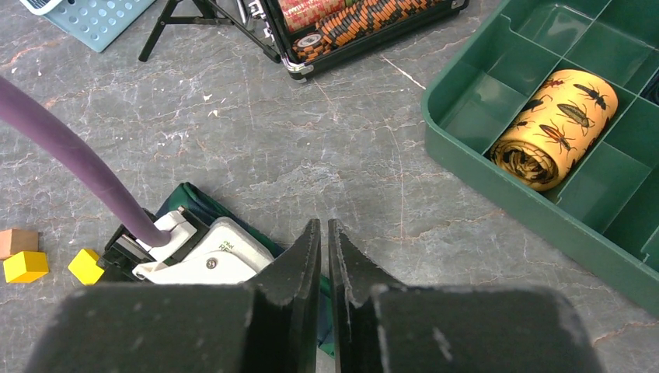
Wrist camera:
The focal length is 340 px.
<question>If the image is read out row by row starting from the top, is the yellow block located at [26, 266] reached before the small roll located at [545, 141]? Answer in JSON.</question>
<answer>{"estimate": "no"}</answer>
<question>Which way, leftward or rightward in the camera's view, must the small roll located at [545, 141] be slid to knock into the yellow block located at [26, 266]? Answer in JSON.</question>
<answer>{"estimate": "leftward"}</answer>
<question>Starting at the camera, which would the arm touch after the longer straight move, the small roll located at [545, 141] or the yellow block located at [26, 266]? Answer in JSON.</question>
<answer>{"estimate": "the yellow block"}</answer>
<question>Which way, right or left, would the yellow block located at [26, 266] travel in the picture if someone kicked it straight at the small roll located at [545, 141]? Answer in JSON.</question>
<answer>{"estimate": "right"}</answer>
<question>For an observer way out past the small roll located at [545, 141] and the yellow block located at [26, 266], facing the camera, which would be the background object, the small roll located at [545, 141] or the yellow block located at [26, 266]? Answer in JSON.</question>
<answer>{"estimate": "the small roll"}</answer>
